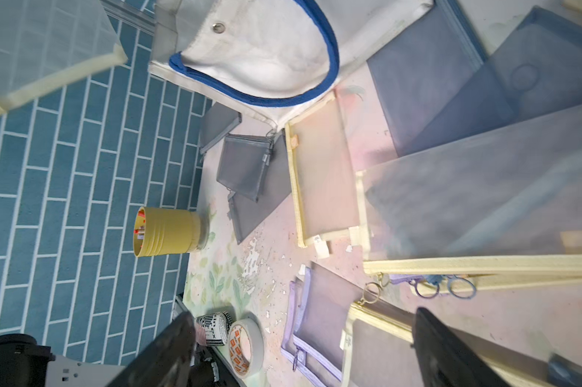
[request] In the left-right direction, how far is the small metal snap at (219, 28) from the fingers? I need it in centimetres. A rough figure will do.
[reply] left: 8 centimetres
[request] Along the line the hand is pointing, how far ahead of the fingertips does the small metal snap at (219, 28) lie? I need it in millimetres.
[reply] 226 millimetres
